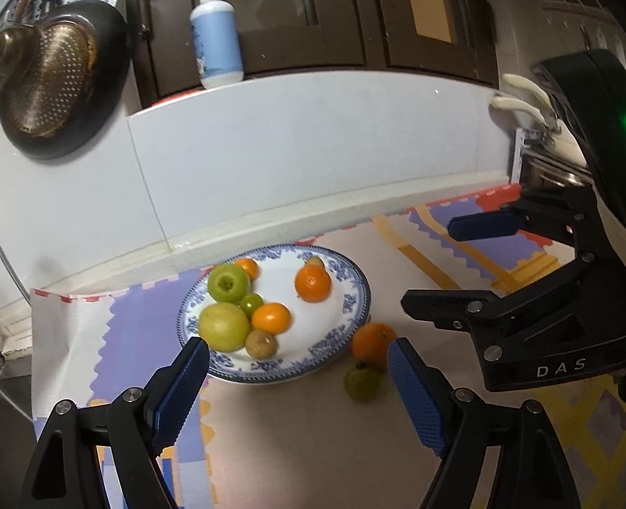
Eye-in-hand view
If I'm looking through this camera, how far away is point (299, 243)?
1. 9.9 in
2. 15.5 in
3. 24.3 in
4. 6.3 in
2
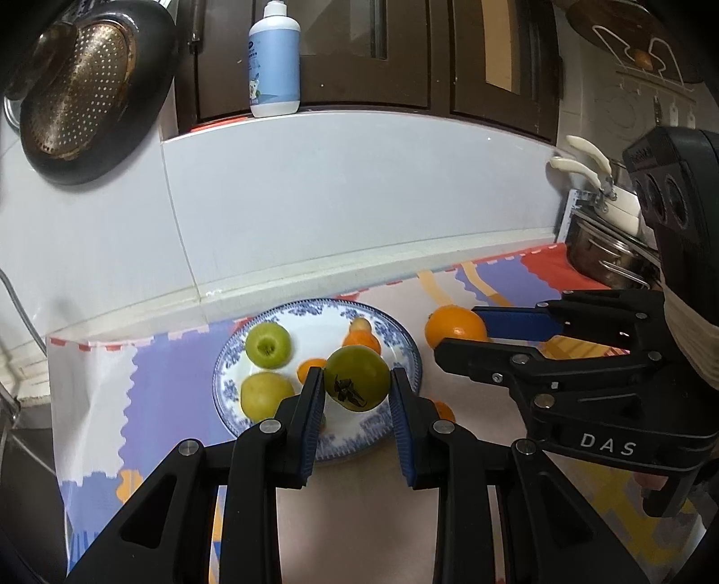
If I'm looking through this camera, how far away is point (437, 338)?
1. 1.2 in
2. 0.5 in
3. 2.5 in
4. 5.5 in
4
